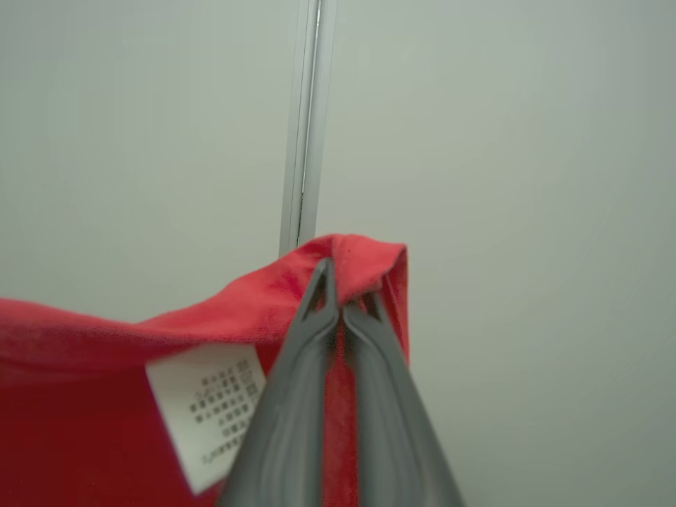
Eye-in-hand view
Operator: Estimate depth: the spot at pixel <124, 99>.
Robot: 70.0 centimetres or so.
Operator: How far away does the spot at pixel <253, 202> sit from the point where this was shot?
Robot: Approximately 71.1 centimetres.
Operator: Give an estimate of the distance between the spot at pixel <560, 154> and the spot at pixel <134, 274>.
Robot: Straight line: 88.6 centimetres.
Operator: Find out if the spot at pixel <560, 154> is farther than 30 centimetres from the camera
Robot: Yes
